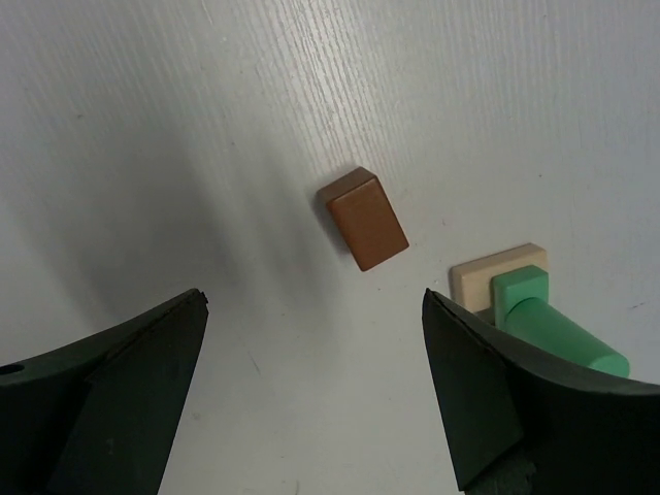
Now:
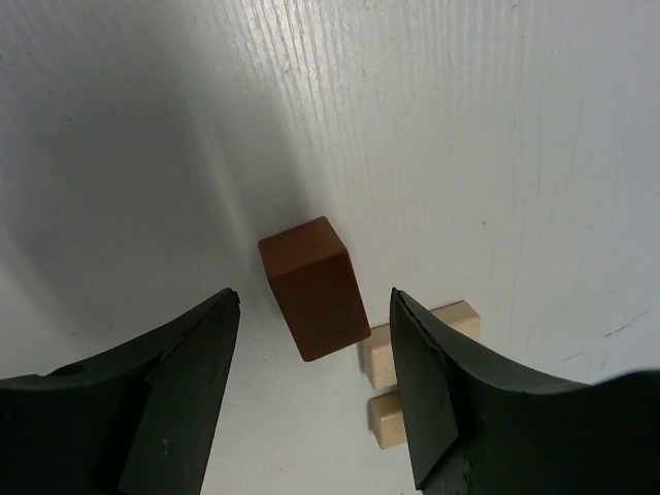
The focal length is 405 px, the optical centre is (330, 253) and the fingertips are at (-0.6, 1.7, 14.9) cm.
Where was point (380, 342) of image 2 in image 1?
[467, 270]
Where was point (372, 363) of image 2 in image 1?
[462, 288]
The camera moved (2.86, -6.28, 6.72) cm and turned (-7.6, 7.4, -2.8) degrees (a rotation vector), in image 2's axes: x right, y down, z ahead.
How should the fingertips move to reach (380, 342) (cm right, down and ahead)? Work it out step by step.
Match in image 1: (467, 270)
Lens distortion: small
With the camera's turn undone = (467, 270) rotated by (7.6, -7.4, 2.8) degrees = (411, 222)
Disparity in y = 222 − 342 = -120 px
Pixels from centre = 222 − 253 = -31 px
Depth = (focal length × move down − pixels from centre × move ahead) ÷ disparity = (405 × (-6.28) − (-31) × 6.72) ÷ (-120) = (-2543.4 − (-208.32)) ÷ (-120) = -2335.08 ÷ (-120) = 19.5 cm
Right of the camera = (x − centre x) × depth ÷ focal length = (380 − 330) × 19.5 ÷ 405 = 2.4 cm
Down from the camera = (y − centre y) × depth ÷ focal length = (342 − 253) × 19.5 ÷ 405 = 4.3 cm
Offset = (right, down, depth) − fingertips = (2.4, 4.3, 19.5) − (-0.6, 1.7, 14.9) = (3.0, 2.6, 4.6) cm
Would closing now pinch that exact spot? no
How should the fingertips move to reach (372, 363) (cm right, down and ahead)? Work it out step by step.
Match in image 1: (462, 288)
Lens distortion: small
With the camera's turn undone = (462, 288) rotated by (7.6, -7.4, 2.8) degrees = (405, 239)
Disparity in y = 239 − 363 = -124 px
Pixels from centre = 239 − 253 = -14 px
Depth = (focal length × move down − pixels from centre × move ahead) ÷ disparity = (405 × (-6.28) − (-14) × 6.72) ÷ (-124) = (-2543.4 − (-94.08)) ÷ (-124) = -2449.32 ÷ (-124) = 19.8 cm
Right of the camera = (x − centre x) × depth ÷ focal length = (372 − 330) × 19.8 ÷ 405 = 2.1 cm
Down from the camera = (y − centre y) × depth ÷ focal length = (363 − 253) × 19.8 ÷ 405 = 5.4 cm
Offset = (right, down, depth) − fingertips = (2.1, 5.4, 19.8) − (-0.6, 1.7, 14.9) = (2.7, 3.7, 4.9) cm
Would closing now pinch that exact spot? no
